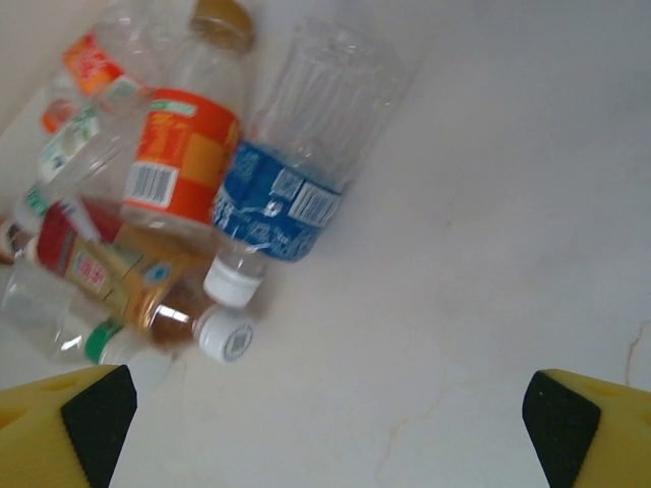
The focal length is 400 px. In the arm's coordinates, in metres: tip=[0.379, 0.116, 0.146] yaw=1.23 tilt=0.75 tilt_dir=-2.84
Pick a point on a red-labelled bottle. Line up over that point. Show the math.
Red-labelled bottle: pixel (112, 275)
Where the gripper would land: (451, 333)
Gap right in the picture ≈ -0.190 m
Gap up in the picture ≈ 0.030 m
Picture right, in the arm's axes = (cos(yaw), sin(yaw)) = (cos(1.23), sin(1.23)) = (0.334, 0.942)
Picture up, in the arm's axes = (-sin(yaw), cos(yaw)) = (-0.942, 0.334)
Move = gap right × picture right + gap up × picture up = -0.190 × (0.334, 0.942) + 0.030 × (-0.942, 0.334) = (-0.092, -0.169) m
Target = tip + move = (0.379, 0.116) + (-0.092, -0.169) = (0.287, -0.053) m
Length of the move = √((-0.092)² + (-0.169)²) = 0.192 m
Lined up before the move (within 0.02 m)? 0.192 ≥ 0.02, so no
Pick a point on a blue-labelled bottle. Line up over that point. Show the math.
Blue-labelled bottle: pixel (290, 172)
Where the gripper would land: (451, 333)
Gap right in the picture ≈ -0.062 m
Gap up in the picture ≈ 0.080 m
Picture right, in the arm's axes = (cos(yaw), sin(yaw)) = (cos(1.23), sin(1.23)) = (0.334, 0.942)
Picture up, in the arm's axes = (-sin(yaw), cos(yaw)) = (-0.942, 0.334)
Move = gap right × picture right + gap up × picture up = -0.062 × (0.334, 0.942) + 0.080 × (-0.942, 0.334) = (-0.096, -0.032) m
Target = tip + move = (0.379, 0.116) + (-0.096, -0.032) = (0.283, 0.084) m
Length of the move = √((-0.096)² + (-0.032)²) = 0.101 m
Lined up before the move (within 0.02 m)? 0.101 ≥ 0.02, so no
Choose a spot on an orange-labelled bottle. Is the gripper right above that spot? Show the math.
Orange-labelled bottle: pixel (188, 142)
Where the gripper would land: (451, 333)
Gap right in the picture ≈ -0.140 m
Gap up in the picture ≈ 0.110 m
Picture right, in the arm's axes = (cos(yaw), sin(yaw)) = (cos(1.23), sin(1.23)) = (0.334, 0.942)
Picture up, in the arm's axes = (-sin(yaw), cos(yaw)) = (-0.942, 0.334)
Move = gap right × picture right + gap up × picture up = -0.140 × (0.334, 0.942) + 0.110 × (-0.942, 0.334) = (-0.150, -0.095) m
Target = tip + move = (0.379, 0.116) + (-0.150, -0.095) = (0.229, 0.021) m
Length of the move = √((-0.150)² + (-0.095)²) = 0.178 m
Lined up (within 0.02 m)? 0.178 ≥ 0.02, so no
